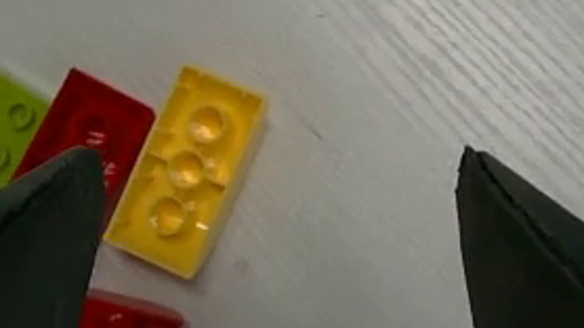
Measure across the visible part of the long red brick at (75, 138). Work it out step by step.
Physical size ≈ 3.5 cm
Opposite edges: (43, 122), (134, 167)
Apparent size = √((134 − 43)² + (167 − 122)²) = 102 px
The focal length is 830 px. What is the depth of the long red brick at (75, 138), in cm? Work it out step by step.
Depth = focal length × physical size ÷ apparent size = 830 × 3.5 ÷ 102 = 28.5 cm
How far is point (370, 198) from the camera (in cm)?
28.4
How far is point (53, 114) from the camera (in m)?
0.275
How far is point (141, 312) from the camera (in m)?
0.265
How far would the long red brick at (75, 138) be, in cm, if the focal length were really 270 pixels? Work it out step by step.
Depth = focal length × physical size ÷ apparent size = 270 × 3.5 ÷ 102 = 9.3 cm
